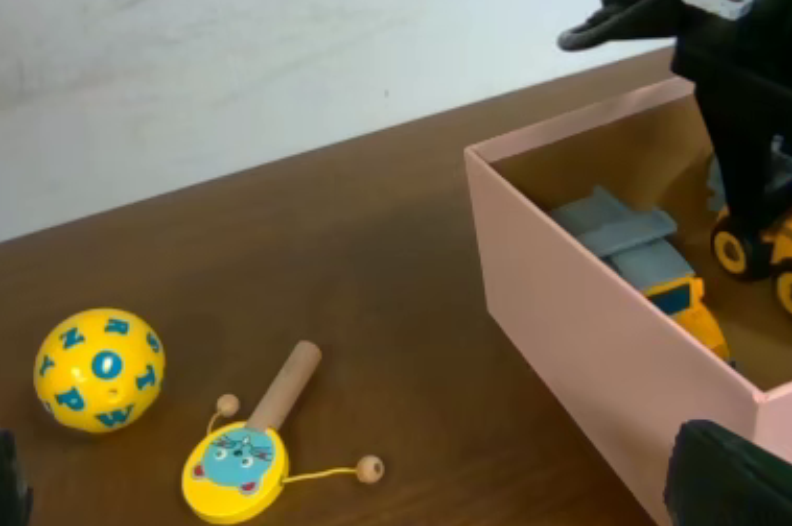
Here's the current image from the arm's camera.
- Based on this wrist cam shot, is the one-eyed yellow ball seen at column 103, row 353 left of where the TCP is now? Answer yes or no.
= yes
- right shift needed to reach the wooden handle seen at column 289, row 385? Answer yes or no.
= no
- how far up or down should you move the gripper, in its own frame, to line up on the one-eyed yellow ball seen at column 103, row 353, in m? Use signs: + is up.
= -0.132
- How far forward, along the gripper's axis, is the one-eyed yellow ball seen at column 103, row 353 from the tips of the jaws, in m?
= 0.198
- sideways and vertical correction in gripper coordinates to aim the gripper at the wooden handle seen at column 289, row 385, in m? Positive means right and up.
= -0.032, -0.155
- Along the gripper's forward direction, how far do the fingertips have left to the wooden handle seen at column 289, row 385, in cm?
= 20.3
